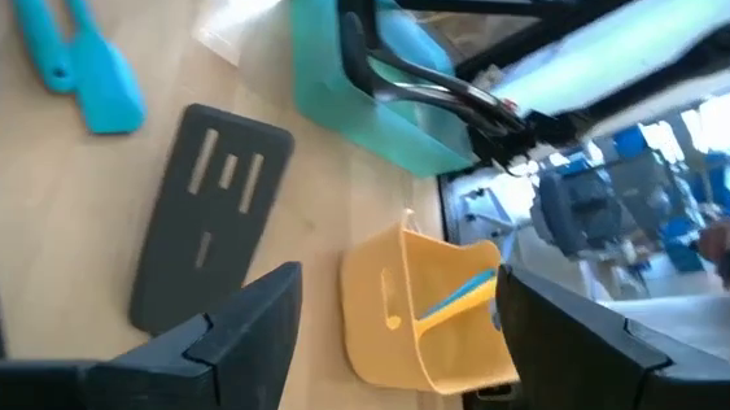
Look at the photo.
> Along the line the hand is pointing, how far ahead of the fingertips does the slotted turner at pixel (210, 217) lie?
Approximately 14.8 cm.
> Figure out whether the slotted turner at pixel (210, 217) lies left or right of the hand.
Left.
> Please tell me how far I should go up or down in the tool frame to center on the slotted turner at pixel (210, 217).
Down by 4.0 cm.
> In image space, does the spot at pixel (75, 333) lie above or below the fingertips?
Below.
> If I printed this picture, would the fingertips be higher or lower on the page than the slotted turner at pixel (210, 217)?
Lower.
